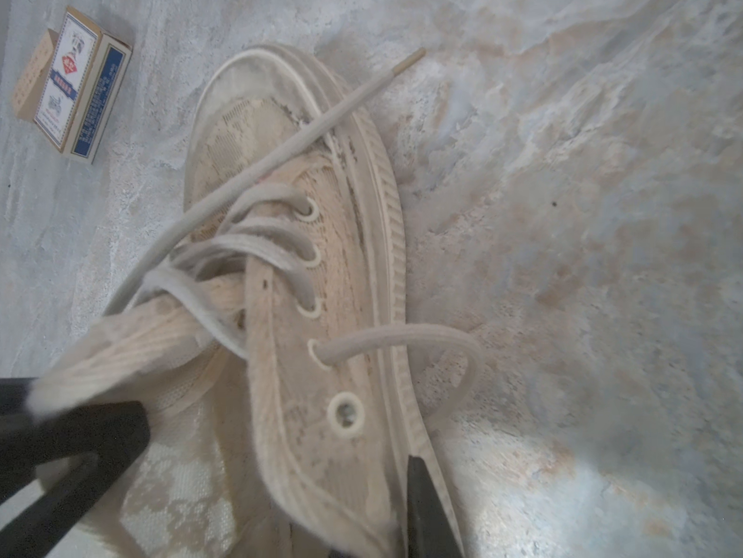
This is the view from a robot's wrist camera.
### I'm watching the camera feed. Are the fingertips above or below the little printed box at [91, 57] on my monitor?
Below

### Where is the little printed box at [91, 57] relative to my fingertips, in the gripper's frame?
Left: 22.5 centimetres, up: 12.7 centimetres, forward: 21.7 centimetres

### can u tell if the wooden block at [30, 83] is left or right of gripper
Left

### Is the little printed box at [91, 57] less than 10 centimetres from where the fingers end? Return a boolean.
False

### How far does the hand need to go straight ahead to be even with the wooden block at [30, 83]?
26.8 centimetres

